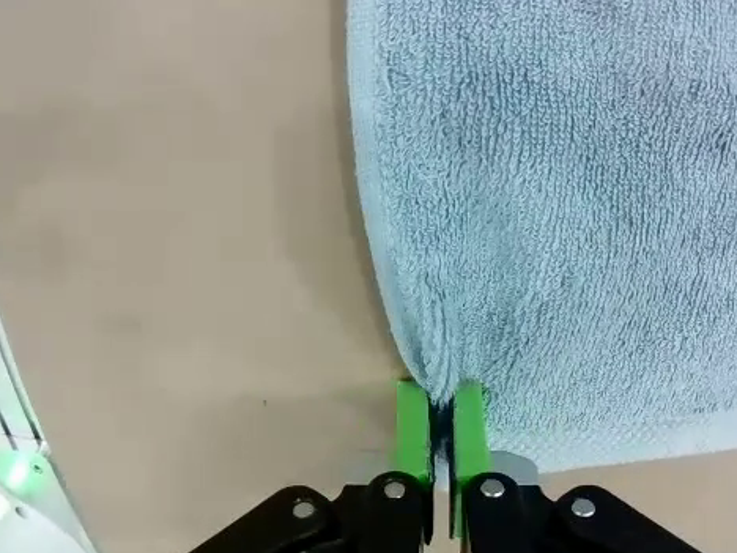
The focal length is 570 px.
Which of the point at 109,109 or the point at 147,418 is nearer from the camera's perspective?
the point at 109,109

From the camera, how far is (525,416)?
6.10 inches

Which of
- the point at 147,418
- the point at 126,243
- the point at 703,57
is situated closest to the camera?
the point at 703,57

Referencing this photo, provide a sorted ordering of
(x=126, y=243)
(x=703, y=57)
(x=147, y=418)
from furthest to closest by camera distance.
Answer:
(x=147, y=418) → (x=126, y=243) → (x=703, y=57)

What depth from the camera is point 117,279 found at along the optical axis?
0.143m

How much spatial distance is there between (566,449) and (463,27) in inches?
4.83

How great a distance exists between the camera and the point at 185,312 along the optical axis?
0.482 ft

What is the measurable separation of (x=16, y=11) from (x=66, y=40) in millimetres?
19

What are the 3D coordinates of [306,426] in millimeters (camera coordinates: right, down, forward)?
(-18, 43, 161)

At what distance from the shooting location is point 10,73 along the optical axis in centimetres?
12.0

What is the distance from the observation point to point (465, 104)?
122 millimetres

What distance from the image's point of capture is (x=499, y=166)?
12.7cm

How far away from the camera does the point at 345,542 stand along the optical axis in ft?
0.323

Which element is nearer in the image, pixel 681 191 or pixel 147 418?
pixel 681 191

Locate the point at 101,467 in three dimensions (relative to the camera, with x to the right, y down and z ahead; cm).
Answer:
(-9.2, 6.4, 17.4)

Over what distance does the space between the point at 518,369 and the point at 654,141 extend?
0.229 feet

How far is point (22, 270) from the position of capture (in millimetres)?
144

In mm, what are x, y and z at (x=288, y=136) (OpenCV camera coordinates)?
(-18, -32, 127)

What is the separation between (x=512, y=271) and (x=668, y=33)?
7.0 cm

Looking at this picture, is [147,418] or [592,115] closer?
[592,115]

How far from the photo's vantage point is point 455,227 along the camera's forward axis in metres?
0.134

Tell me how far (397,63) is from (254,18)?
0.110 feet

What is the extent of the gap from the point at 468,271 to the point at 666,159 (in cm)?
5.7
